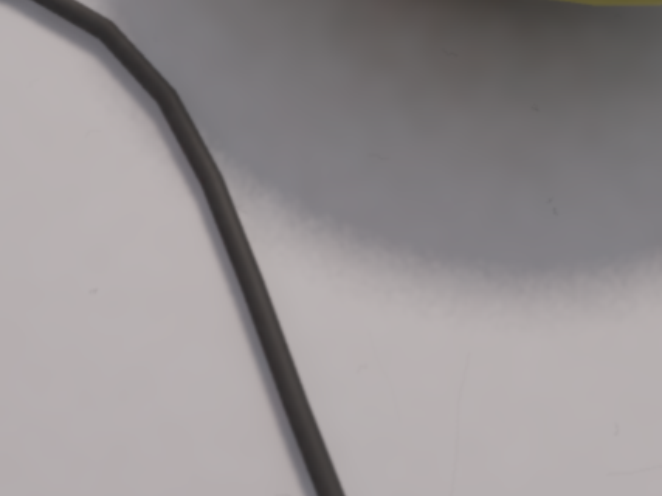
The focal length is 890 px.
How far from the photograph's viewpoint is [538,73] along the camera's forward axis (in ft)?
0.59

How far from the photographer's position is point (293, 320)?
5.95 inches

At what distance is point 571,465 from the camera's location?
0.15 metres

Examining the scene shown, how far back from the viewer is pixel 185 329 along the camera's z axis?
148 millimetres

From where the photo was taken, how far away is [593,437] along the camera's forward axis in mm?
149

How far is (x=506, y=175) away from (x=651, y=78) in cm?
4.3

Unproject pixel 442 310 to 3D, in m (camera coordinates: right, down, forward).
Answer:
(0.020, 0.011, 0.156)

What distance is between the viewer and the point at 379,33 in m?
0.18

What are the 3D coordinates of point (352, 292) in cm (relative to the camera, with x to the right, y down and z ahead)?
(0.4, 0.8, 15.5)

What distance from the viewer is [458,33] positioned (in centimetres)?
18.3

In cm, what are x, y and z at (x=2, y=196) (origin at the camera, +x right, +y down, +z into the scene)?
(-5.5, -0.9, 15.4)

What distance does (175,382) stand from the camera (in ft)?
0.47

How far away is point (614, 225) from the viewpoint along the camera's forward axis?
0.17 meters
